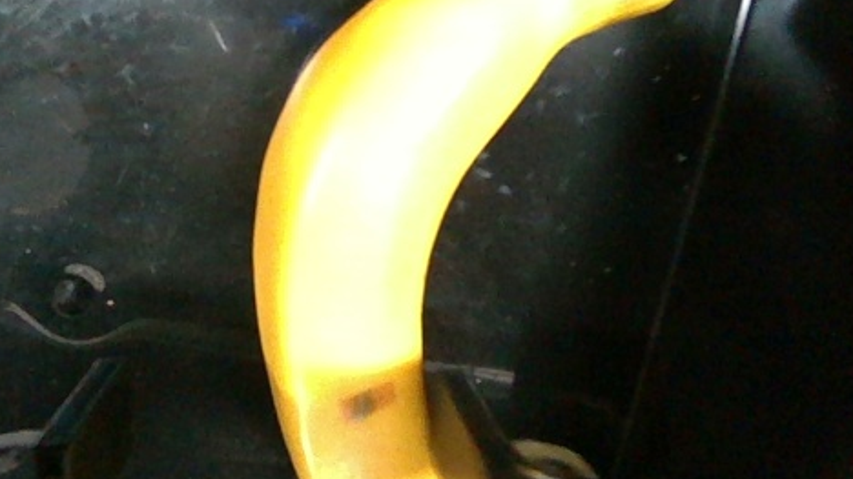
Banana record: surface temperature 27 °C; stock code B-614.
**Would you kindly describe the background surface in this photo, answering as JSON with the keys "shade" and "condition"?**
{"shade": "black or very dark", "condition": "scuffed, with small marks and specks"}

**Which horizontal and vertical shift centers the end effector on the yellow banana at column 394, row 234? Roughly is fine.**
2cm to the right and 5cm up.

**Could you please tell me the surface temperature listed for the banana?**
27 °C

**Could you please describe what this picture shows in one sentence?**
A brightly lit yellow banana, possibly a toy one, is seen close up against a dark, scuffed surface, with dark parts near the bottom edge that are probably the gripper's.

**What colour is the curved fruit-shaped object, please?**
Bright yellow

